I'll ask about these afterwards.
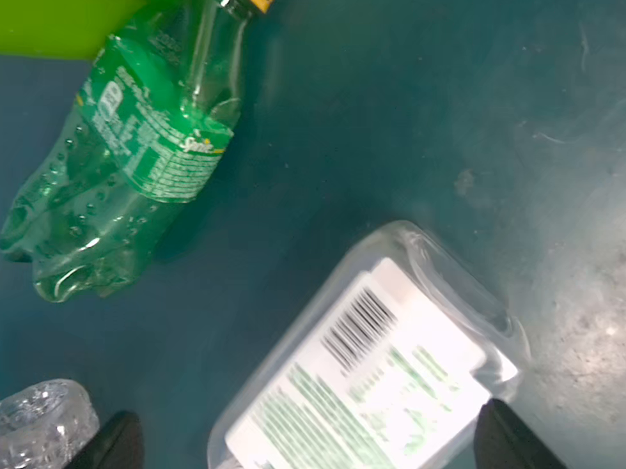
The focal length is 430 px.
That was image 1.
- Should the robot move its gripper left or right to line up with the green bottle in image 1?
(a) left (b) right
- (a)
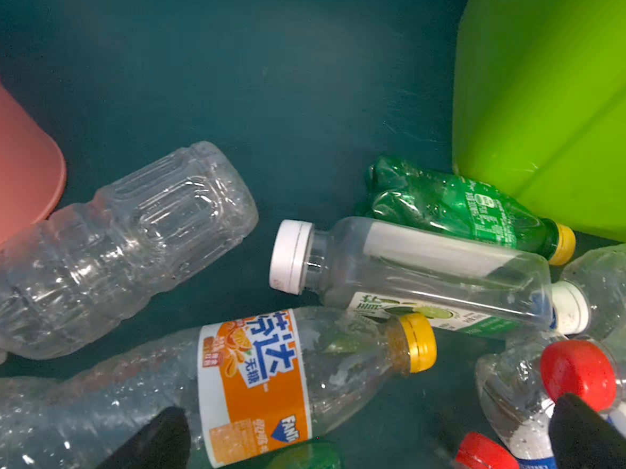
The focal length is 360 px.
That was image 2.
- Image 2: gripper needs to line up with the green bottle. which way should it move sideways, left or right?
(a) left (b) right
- (b)
